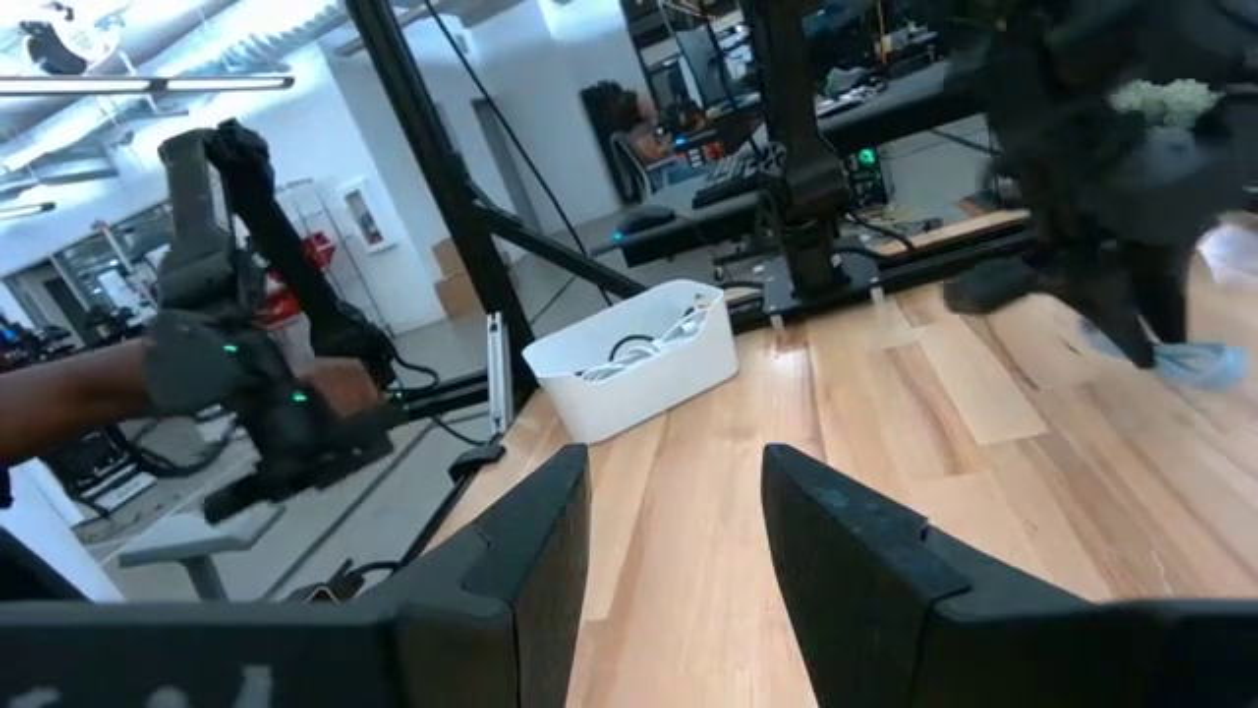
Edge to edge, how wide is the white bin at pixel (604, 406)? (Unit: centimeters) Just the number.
18.1
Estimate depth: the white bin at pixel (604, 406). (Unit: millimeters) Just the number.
581
